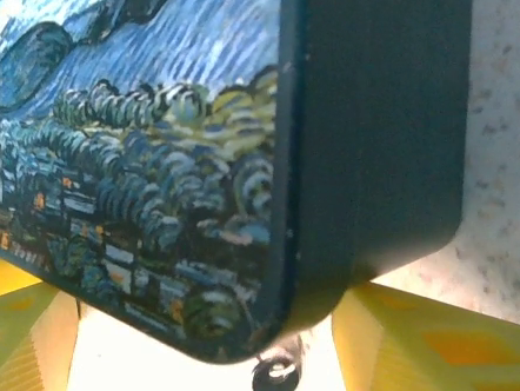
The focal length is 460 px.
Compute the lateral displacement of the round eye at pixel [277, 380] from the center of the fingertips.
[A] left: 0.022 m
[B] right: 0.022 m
[B] right: 0.022 m
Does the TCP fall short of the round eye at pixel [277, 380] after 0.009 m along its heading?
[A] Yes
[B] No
[A] Yes
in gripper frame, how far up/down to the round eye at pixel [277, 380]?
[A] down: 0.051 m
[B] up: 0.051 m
[A] down: 0.051 m
